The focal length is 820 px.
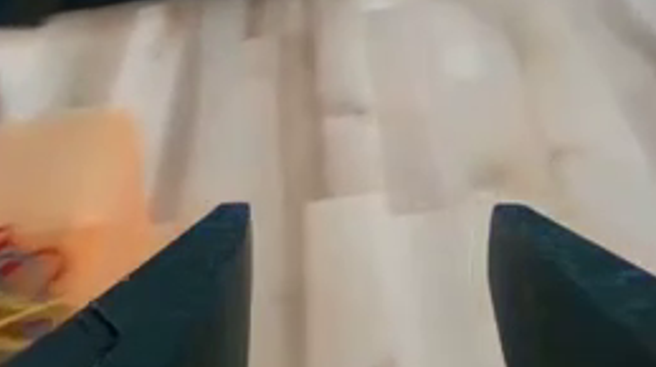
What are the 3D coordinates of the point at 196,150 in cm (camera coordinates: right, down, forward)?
(-7.9, -2.0, 48.9)

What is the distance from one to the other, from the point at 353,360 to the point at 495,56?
238 millimetres

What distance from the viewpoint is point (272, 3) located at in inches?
24.24

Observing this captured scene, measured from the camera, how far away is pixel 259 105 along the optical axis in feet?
1.693

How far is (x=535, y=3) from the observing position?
55.4cm

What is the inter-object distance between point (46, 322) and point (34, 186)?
8.3cm

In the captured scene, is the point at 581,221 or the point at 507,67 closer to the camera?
the point at 581,221

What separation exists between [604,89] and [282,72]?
0.201m

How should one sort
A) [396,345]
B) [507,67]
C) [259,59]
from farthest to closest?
[259,59] > [507,67] > [396,345]

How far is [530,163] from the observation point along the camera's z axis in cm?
43.4

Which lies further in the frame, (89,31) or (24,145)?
(89,31)

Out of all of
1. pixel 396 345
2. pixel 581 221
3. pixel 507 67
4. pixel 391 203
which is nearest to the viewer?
pixel 396 345

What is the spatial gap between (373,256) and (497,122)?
0.119m

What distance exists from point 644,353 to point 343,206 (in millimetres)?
362

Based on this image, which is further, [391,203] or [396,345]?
[391,203]

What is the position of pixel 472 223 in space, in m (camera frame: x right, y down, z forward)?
(0.070, 0.019, 0.407)

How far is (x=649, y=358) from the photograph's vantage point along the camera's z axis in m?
0.070

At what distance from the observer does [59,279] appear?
1.375ft

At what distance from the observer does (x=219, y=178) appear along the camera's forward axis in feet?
1.529

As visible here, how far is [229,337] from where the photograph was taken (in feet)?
0.289

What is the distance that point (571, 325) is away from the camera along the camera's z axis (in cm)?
8.4

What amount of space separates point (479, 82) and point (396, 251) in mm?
144

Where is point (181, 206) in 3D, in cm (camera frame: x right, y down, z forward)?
(-8.1, 1.2, 45.2)
